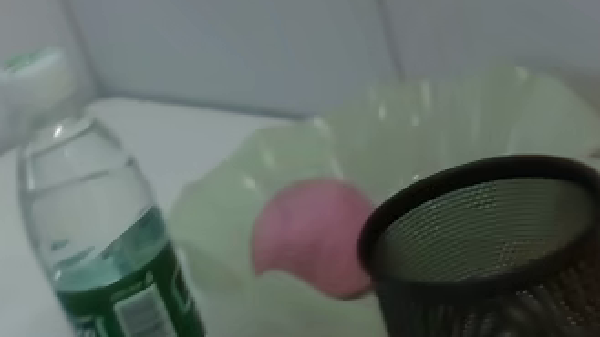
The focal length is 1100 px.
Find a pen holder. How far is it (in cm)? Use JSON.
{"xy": [520, 314], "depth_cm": 34.3}
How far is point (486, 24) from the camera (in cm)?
60.0
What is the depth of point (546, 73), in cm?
58.5
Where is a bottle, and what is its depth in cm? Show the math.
Location: (95, 226)
Edges: (41, 263), (158, 212)
Size in the image = sqrt((158 - 41)^2 + (263 - 212)^2) = 128 px
True size: about 5.6 cm
Distance from the camera = focal length * true size / size in the image = 1100 * 5.6 / 128 = 48.1 cm
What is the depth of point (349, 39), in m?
0.699
